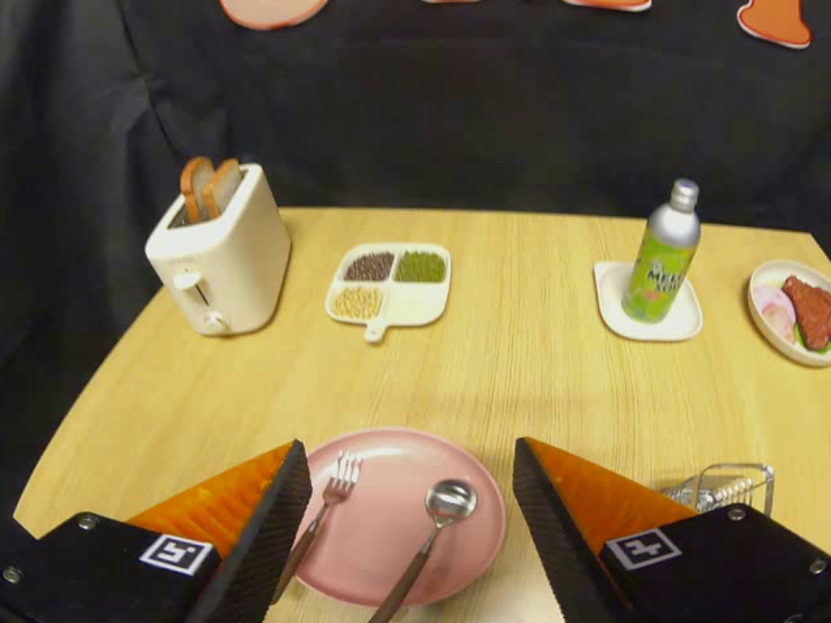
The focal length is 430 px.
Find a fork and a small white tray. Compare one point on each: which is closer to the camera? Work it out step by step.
Fork: at (345, 473), depth ≈ 35.4 cm
Small white tray: at (409, 300), depth ≈ 54.5 cm
Depths: 35.4 < 54.5
Closer to the camera: fork
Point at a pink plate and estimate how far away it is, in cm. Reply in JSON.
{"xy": [375, 528], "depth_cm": 30.9}
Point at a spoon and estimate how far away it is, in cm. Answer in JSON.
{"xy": [450, 502], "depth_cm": 31.7}
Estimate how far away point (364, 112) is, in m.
0.714
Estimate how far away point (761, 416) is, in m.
0.322
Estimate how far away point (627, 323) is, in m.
0.471
